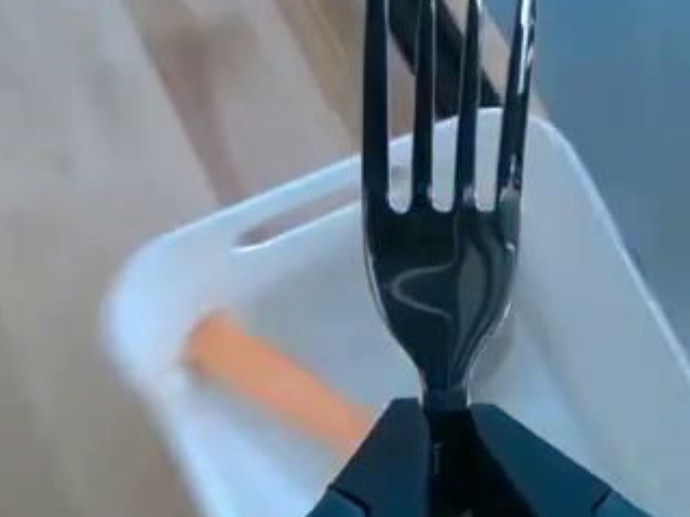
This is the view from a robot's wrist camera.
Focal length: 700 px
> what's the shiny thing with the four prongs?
It's a metal fork.
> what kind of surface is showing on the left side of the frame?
Light wood
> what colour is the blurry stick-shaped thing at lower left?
Orange
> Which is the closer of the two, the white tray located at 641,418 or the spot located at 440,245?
The spot located at 440,245.
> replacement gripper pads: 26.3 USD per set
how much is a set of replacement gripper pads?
A set of replacement gripper pads costs 26.3 USD.
